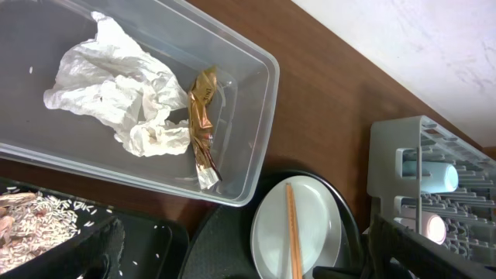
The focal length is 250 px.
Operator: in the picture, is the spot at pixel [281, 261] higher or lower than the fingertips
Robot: The spot at pixel [281, 261] is lower in the picture.
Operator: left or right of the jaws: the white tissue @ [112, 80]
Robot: Left, no doubt.
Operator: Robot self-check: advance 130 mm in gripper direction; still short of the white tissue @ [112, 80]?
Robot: Yes.
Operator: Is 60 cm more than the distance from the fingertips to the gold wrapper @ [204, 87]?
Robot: Yes.
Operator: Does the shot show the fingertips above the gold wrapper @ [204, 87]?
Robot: No.
